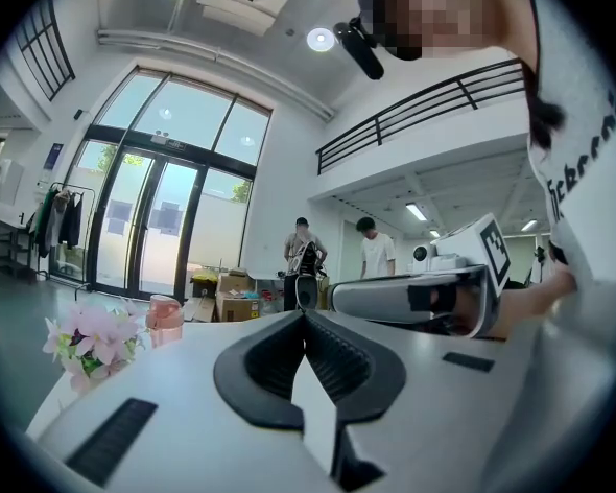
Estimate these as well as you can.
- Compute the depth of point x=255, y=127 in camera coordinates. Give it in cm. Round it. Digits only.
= 281
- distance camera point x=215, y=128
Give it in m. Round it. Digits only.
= 2.32
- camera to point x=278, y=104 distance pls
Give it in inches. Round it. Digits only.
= 112
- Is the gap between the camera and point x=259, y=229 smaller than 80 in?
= No
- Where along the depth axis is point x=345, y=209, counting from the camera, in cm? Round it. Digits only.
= 402
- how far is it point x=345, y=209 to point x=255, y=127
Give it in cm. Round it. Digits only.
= 293
